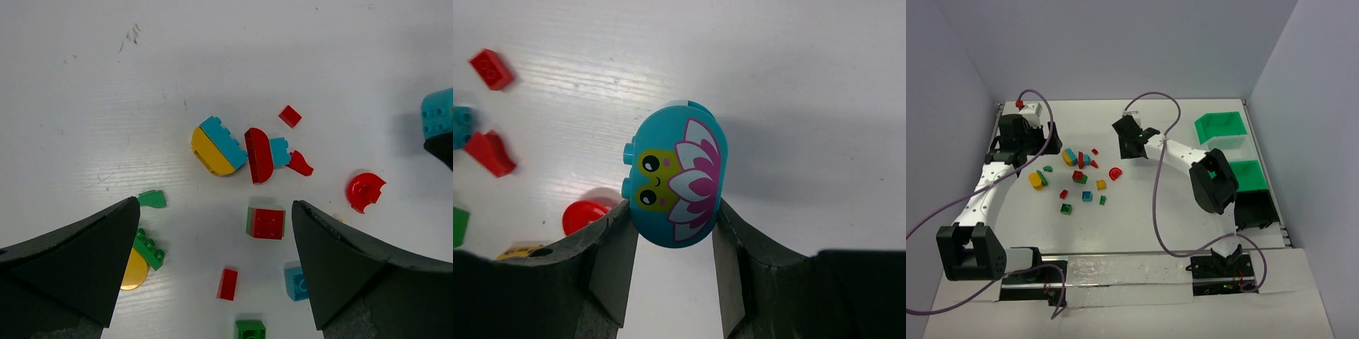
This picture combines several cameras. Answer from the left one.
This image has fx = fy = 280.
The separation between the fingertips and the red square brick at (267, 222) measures 164 millimetres.
